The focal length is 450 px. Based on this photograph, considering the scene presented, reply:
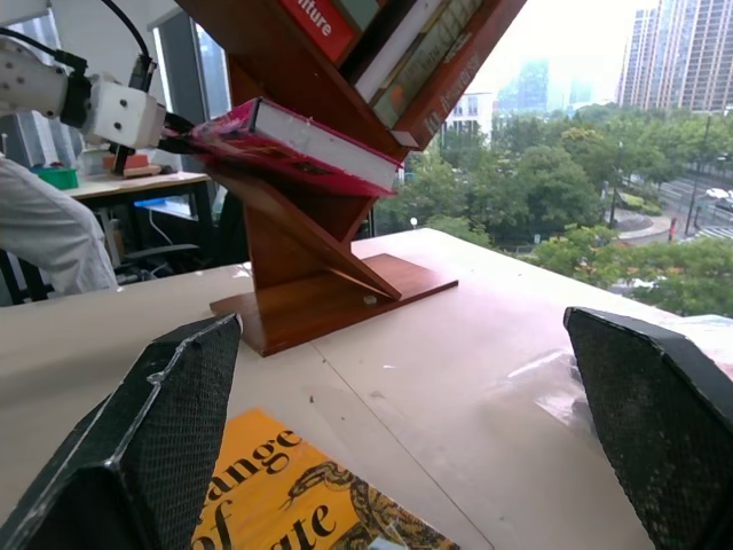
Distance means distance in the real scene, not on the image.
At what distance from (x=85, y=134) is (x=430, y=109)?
1.080ft

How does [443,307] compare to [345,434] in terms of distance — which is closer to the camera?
[345,434]

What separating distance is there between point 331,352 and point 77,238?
3.005ft

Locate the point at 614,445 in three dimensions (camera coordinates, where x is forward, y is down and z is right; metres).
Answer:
(0.081, 0.031, 0.046)

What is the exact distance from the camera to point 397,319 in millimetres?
518

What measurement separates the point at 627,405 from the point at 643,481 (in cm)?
1.2

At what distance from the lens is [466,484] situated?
0.937ft

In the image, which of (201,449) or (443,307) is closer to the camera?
(201,449)

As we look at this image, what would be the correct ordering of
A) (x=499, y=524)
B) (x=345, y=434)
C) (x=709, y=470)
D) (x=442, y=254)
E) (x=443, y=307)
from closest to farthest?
(x=709, y=470)
(x=499, y=524)
(x=345, y=434)
(x=443, y=307)
(x=442, y=254)

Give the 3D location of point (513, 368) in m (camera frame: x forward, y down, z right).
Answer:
(0.402, 0.083, 0.136)

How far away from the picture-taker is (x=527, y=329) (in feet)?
1.54

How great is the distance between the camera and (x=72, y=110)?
402mm

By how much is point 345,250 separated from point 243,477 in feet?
0.89

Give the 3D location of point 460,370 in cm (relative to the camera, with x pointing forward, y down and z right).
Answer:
(40.6, 8.6, 9.0)

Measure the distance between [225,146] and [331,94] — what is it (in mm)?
128

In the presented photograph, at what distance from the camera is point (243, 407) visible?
1.250 ft

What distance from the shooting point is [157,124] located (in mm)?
410

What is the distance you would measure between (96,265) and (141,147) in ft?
2.71

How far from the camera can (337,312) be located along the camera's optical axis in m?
0.53

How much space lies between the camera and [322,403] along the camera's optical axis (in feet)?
1.24

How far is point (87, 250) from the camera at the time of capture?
1083mm

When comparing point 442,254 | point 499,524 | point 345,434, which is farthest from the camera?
point 442,254

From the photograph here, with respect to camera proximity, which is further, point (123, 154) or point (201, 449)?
point (123, 154)
